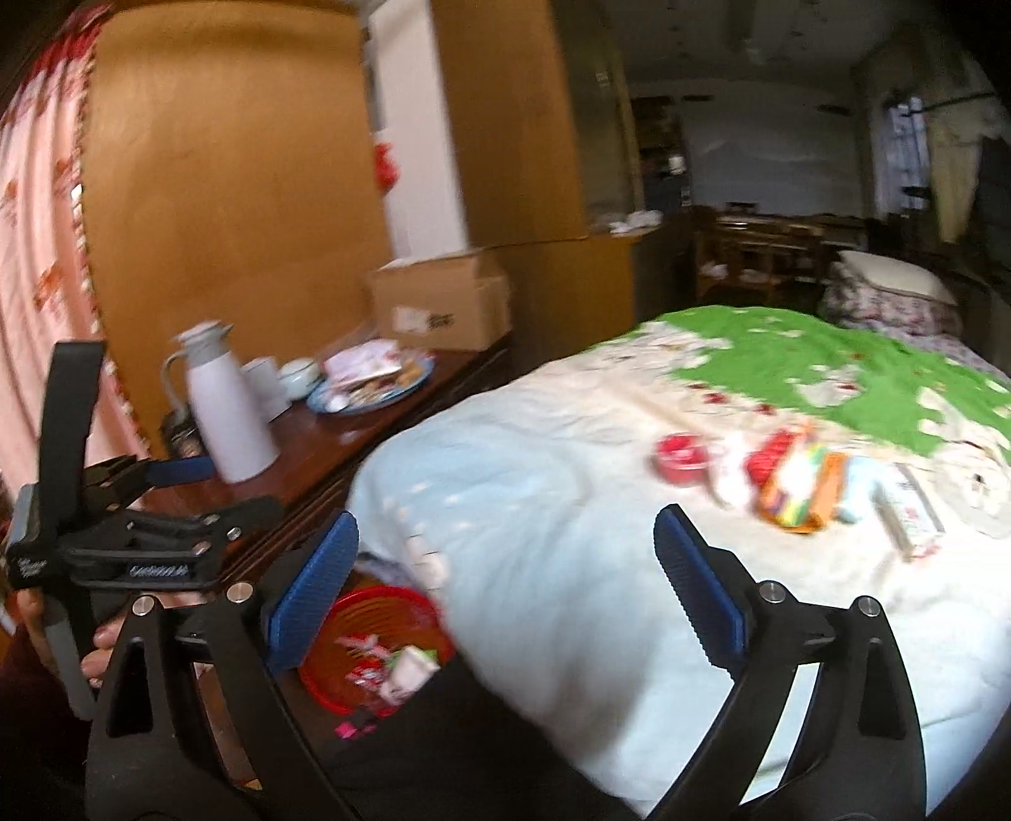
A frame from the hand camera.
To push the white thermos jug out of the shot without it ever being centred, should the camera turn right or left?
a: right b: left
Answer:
a
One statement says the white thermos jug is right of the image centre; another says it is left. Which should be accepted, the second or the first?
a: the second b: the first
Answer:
a
